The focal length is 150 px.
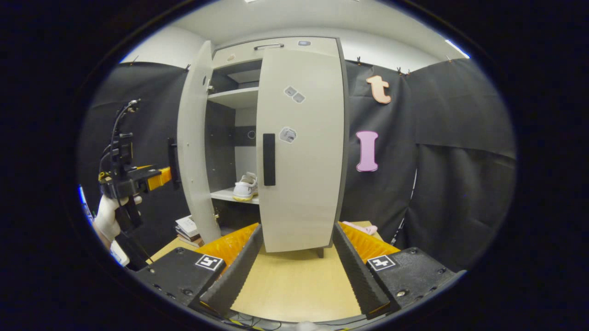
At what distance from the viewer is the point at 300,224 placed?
1.529ft

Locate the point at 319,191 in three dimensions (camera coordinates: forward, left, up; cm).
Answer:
(45.4, -7.5, -7.8)

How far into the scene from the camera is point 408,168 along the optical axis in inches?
34.76

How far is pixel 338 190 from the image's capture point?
0.471 meters

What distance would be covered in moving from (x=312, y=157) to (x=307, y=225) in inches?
10.35

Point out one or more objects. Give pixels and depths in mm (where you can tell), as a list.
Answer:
- cabinet shelf (230, 195)
- door (299, 147): 407 mm

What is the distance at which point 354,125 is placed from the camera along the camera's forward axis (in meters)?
0.930

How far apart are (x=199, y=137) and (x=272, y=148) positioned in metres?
0.302

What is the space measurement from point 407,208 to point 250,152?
1266mm

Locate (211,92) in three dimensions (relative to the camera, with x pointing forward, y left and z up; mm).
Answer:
(450, 346, 358)

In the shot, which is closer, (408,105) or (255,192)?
(255,192)

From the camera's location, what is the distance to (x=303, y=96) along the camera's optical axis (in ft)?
1.211

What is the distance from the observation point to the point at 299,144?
40.5cm

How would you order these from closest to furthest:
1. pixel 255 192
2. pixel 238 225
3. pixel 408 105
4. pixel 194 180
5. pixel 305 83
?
pixel 305 83, pixel 194 180, pixel 255 192, pixel 238 225, pixel 408 105

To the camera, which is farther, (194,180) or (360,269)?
(194,180)

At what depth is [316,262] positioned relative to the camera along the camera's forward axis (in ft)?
1.704

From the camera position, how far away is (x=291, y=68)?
13.45 inches

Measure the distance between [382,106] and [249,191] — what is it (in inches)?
41.85
